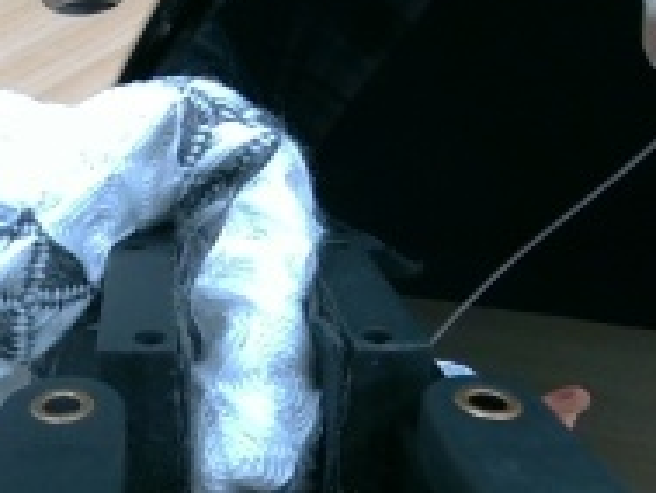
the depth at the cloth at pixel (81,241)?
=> 8.9cm or so.
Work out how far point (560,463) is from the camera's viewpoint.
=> Roughly 6.9cm.
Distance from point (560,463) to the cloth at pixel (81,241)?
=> About 5.7cm, straight-line.
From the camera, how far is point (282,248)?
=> I'd estimate 9.5cm.
